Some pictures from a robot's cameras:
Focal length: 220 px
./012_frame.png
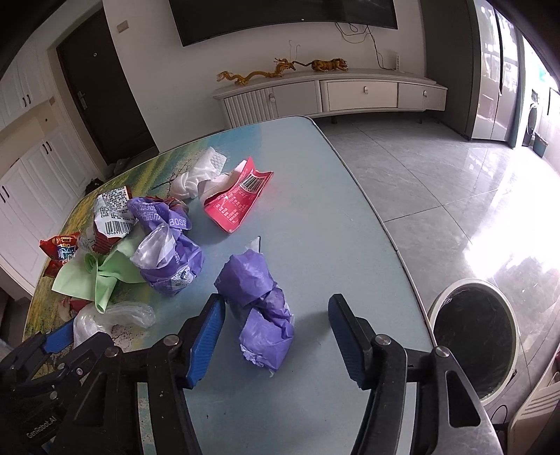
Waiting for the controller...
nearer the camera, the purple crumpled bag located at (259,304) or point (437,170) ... The purple crumpled bag located at (259,304)
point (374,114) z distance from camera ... 55.8 inches
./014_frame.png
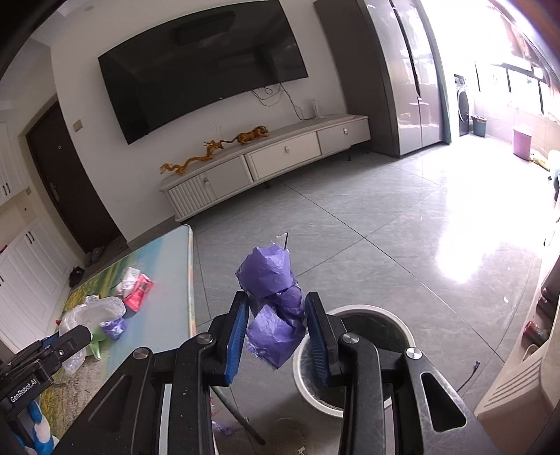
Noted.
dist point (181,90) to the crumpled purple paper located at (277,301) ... 68.0 inches
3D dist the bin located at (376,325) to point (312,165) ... 67.4 inches
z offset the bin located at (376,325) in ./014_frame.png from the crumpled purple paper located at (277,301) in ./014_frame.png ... 12.2 inches
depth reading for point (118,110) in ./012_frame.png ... 56.9 inches
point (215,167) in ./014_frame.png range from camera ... 54.6 inches
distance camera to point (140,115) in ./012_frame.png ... 61.7 inches
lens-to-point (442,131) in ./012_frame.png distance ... 46.4 inches
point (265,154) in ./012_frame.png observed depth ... 10.2 inches
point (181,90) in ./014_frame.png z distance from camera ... 46.5 inches
